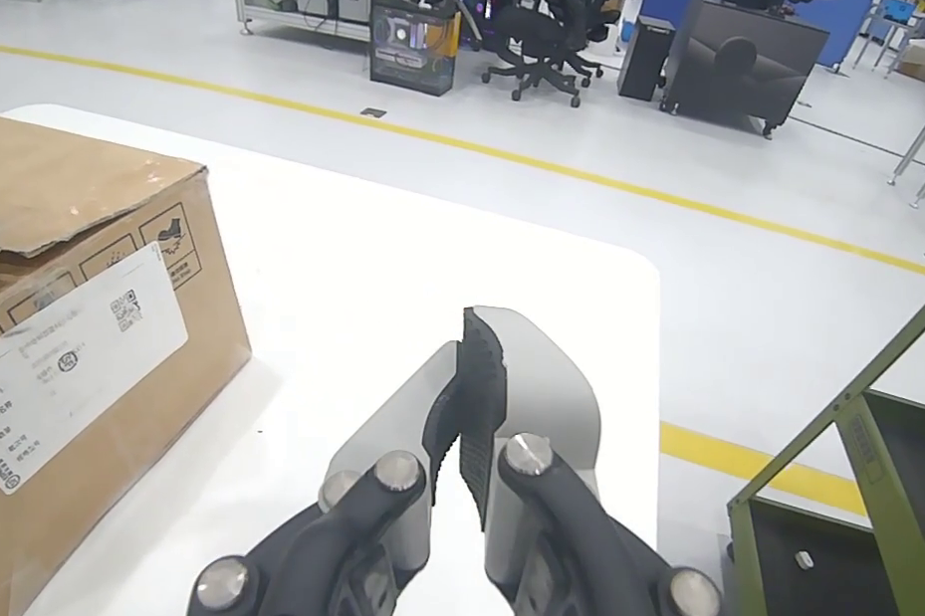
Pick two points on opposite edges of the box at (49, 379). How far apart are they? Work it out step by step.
Physical size ≈ 26.4 cm
Edge pixels: (49, 130), (49, 577)
Size in pixels = 577 − 130 = 447 px
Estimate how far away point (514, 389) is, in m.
0.106
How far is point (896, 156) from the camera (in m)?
3.381
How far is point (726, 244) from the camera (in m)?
2.084
